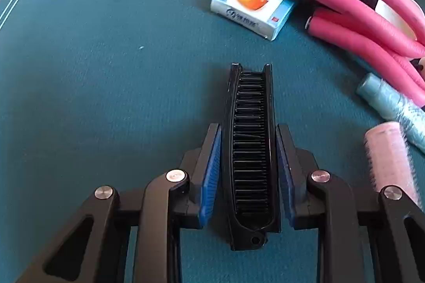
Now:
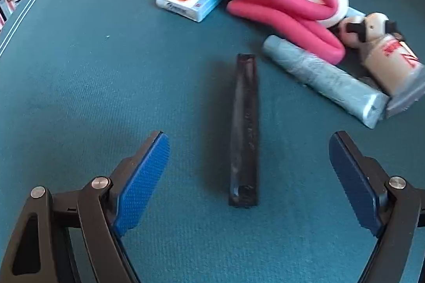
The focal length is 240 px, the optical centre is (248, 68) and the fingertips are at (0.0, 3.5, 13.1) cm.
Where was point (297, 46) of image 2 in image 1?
[393, 88]
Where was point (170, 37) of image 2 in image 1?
[235, 55]
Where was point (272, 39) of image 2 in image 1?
[372, 79]
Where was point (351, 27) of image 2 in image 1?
out of view
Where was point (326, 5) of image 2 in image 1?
[421, 43]
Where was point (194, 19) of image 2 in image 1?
[266, 36]
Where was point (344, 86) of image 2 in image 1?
out of view
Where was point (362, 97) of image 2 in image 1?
out of view
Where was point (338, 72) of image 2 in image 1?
out of view
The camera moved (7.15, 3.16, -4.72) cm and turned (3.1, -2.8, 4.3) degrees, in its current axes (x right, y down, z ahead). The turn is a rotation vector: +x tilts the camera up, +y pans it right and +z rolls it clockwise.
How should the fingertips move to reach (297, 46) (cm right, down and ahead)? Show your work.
Match in image 1: (393, 88)
Lens distortion: too large to triangulate
Depth ~ 18.7 cm
Right of the camera = (x - centre x) * depth / focal length = (297 - 248) * 18.7 / 240 = 3.8 cm
Down from the camera = (y - centre y) * depth / focal length = (46 - 68) * 18.7 / 240 = -1.7 cm
From the fingertips = (right, down, depth) - fingertips = (3.8, -1.7, 18.7) - (0.0, 3.5, 13.1) = (3.8, -5.2, 5.6) cm
Between the fingers? no
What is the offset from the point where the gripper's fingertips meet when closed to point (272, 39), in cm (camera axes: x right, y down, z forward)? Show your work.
Match in image 1: (372, 79)
Lens distortion: too large to triangulate
Depth ~ 18.8 cm
Right of the camera = (x - centre x) * depth / focal length = (272 - 248) * 18.8 / 240 = 1.9 cm
Down from the camera = (y - centre y) * depth / focal length = (39 - 68) * 18.8 / 240 = -2.3 cm
From the fingertips = (right, down, depth) - fingertips = (1.9, -2.3, 18.8) - (0.0, 3.5, 13.1) = (1.9, -5.8, 5.7) cm
Between the fingers? no
